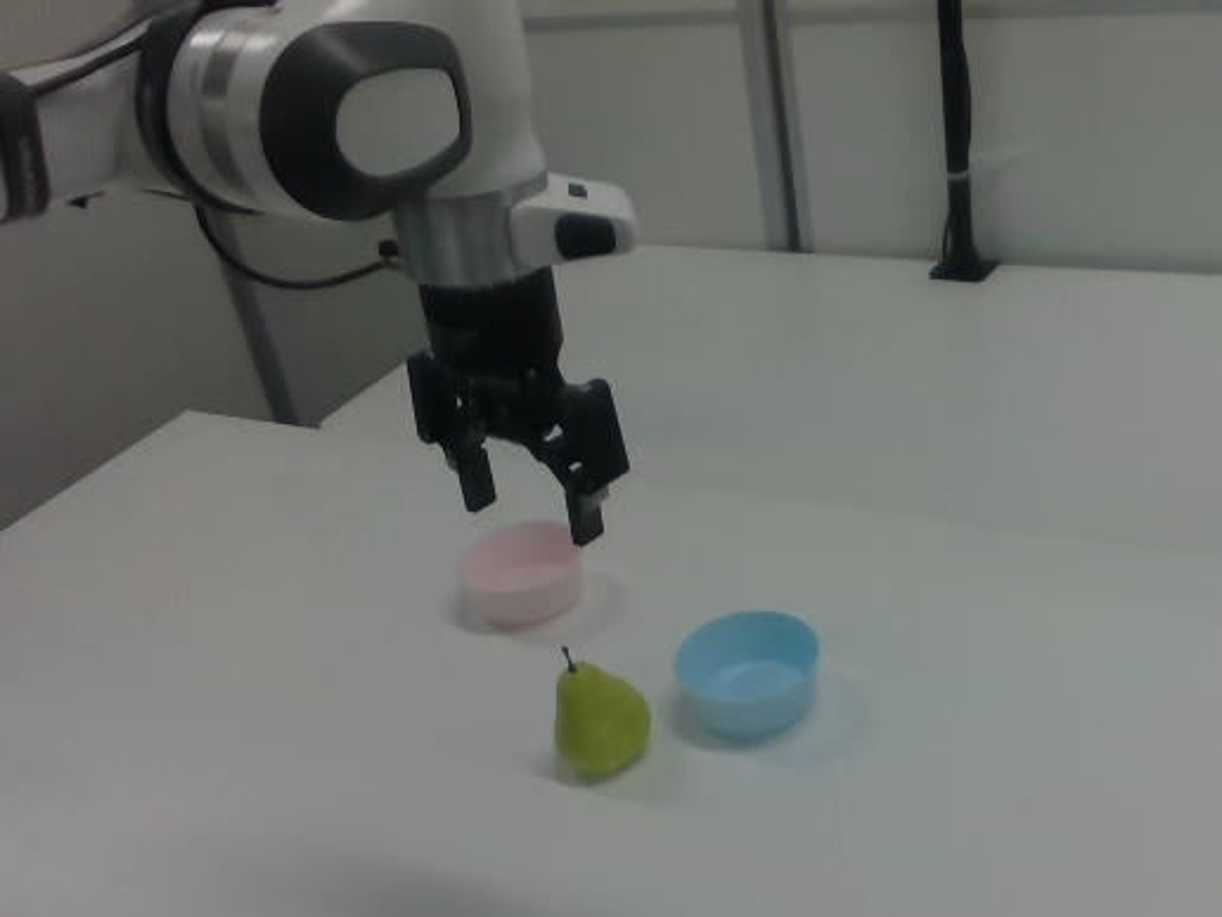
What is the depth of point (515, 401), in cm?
83.2
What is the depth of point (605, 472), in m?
0.83
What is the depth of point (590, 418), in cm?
81.0
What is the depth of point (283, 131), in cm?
65.0
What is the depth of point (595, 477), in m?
0.82
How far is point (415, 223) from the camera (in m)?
0.76
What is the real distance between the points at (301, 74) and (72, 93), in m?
0.12
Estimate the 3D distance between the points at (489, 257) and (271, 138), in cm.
14.1
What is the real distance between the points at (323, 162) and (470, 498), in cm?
28.6
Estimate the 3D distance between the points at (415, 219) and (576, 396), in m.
0.13
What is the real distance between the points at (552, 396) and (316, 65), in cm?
23.0
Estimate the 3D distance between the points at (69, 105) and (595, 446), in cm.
30.8
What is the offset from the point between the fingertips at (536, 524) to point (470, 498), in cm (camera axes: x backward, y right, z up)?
-1.1, -4.3, 1.7
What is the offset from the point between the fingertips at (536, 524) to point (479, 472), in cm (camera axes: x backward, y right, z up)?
-1.1, -3.8, 3.3
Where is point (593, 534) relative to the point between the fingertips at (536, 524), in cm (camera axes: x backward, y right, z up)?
4.0, 4.0, -0.7
